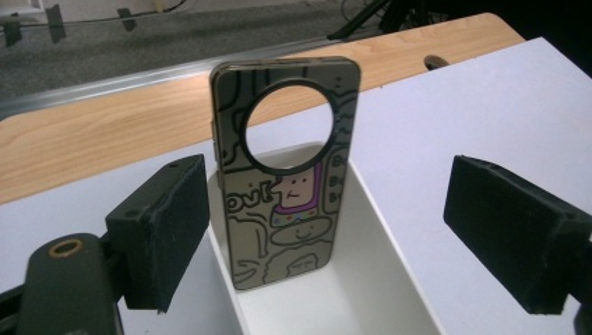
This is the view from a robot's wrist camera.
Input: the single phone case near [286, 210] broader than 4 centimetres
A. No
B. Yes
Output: B. Yes
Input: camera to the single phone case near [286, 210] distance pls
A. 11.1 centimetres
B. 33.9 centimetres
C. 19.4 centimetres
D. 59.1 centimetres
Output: C. 19.4 centimetres
